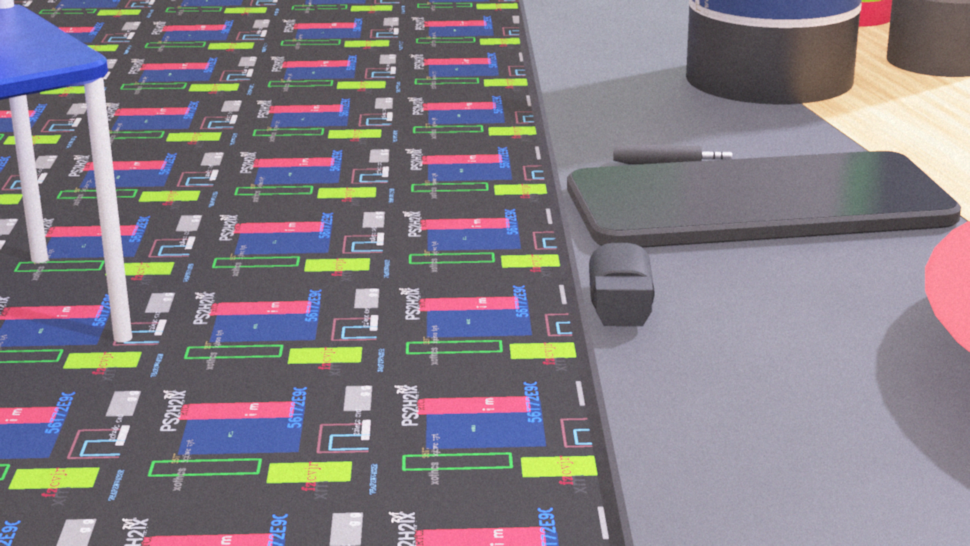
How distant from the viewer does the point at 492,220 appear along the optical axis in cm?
296.8

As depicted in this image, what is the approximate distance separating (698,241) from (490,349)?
185.4cm

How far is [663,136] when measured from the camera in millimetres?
762

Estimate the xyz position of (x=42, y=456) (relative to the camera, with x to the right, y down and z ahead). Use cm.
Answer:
(-61.5, 25.5, 220.1)

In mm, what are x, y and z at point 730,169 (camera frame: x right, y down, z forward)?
(108, -45, 695)

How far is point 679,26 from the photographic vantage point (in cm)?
93.8

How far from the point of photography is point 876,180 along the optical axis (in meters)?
0.682

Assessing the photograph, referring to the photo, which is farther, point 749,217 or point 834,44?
point 834,44

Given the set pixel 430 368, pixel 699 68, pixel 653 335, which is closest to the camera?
pixel 653 335

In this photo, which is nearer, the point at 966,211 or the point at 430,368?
the point at 966,211

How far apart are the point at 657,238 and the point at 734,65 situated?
19.7 cm

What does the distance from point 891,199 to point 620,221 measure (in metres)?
0.117

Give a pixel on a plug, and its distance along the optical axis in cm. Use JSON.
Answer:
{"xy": [621, 284], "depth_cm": 56.7}

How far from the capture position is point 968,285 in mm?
562

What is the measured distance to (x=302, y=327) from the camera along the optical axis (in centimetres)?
256.1

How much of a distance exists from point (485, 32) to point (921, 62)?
3331mm

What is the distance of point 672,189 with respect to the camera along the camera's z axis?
673 millimetres

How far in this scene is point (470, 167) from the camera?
3.221 metres
